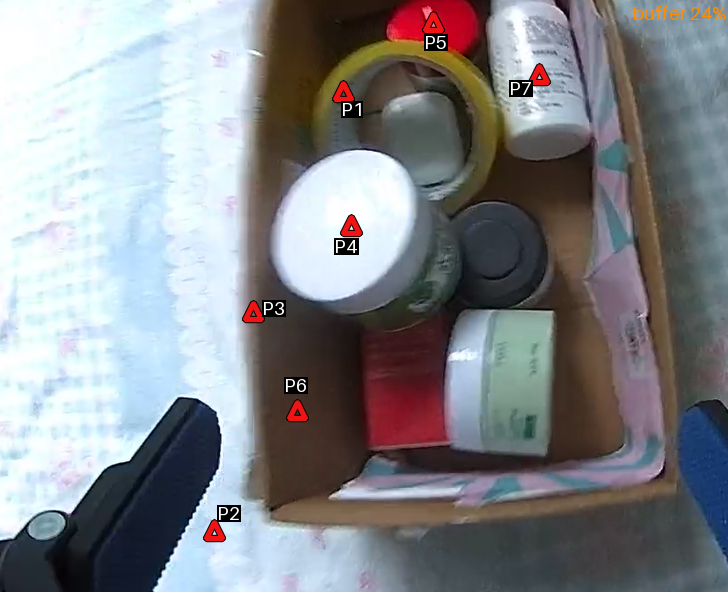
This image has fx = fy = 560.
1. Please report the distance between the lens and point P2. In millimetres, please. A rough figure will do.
approx. 325 millimeters
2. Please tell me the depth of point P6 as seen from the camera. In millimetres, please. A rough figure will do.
approx. 247 millimeters
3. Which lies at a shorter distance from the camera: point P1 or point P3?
point P3
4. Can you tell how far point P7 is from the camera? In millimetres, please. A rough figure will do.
approx. 262 millimeters
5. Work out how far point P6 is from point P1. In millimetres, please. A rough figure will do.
approx. 157 millimeters
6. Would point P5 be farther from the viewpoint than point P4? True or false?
true
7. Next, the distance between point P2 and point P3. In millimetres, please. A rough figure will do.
approx. 176 millimeters
